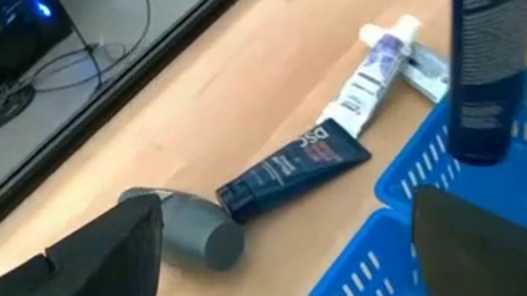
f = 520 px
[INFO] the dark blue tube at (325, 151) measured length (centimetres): 10.1
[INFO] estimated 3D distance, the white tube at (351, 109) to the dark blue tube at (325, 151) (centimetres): 4.0
